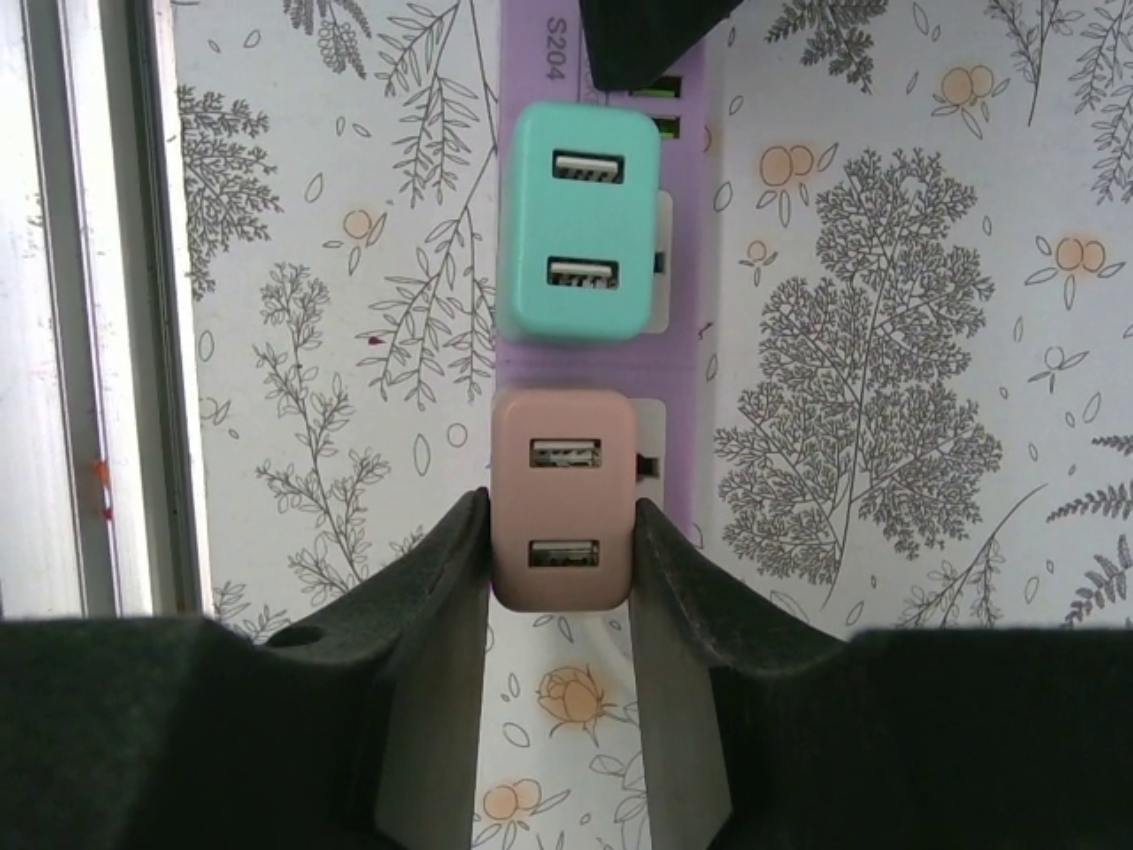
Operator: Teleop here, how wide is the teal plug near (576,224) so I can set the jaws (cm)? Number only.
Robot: 2.7
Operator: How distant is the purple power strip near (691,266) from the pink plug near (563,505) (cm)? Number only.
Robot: 7.3
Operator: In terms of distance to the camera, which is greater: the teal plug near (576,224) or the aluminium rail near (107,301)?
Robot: aluminium rail
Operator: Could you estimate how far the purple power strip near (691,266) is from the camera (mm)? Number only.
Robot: 167
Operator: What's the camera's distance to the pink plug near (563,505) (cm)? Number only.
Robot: 12.6
